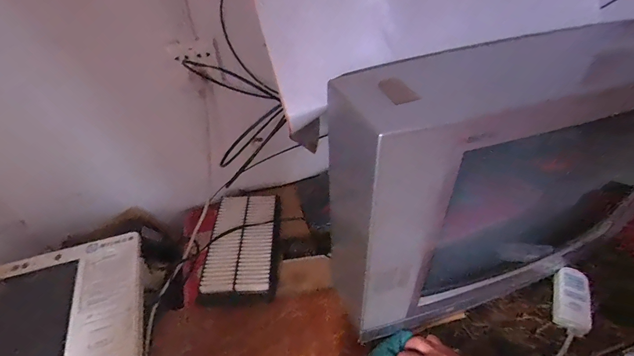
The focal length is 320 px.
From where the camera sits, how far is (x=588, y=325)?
1.902ft

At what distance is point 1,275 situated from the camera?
623 mm

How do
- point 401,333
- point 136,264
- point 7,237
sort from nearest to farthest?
point 401,333
point 136,264
point 7,237

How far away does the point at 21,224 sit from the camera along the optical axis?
2.426 ft

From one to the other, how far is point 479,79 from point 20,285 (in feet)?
2.864

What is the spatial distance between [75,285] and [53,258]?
8.5cm

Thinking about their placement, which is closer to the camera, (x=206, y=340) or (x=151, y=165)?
(x=206, y=340)

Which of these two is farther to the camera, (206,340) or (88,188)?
(88,188)

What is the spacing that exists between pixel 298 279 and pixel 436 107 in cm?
44.4

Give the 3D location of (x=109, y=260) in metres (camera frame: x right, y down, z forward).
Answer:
(-0.409, 0.162, 0.630)

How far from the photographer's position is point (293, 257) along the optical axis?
0.725 metres

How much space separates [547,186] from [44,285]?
0.996m

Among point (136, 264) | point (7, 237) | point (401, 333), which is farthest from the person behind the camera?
point (7, 237)

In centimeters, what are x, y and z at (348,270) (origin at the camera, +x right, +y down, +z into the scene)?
(6.8, 19.9, 68.4)

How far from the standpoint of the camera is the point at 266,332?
2.028ft

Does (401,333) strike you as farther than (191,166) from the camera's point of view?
No

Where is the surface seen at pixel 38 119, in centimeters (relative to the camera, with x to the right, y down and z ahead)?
(-54.6, -11.6, 62.7)

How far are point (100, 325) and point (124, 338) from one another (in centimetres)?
5.0

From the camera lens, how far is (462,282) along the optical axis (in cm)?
67.7

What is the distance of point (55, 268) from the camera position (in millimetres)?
621

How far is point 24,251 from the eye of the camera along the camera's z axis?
0.769 metres

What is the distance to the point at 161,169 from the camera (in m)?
0.771

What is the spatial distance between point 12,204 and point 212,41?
0.581 metres
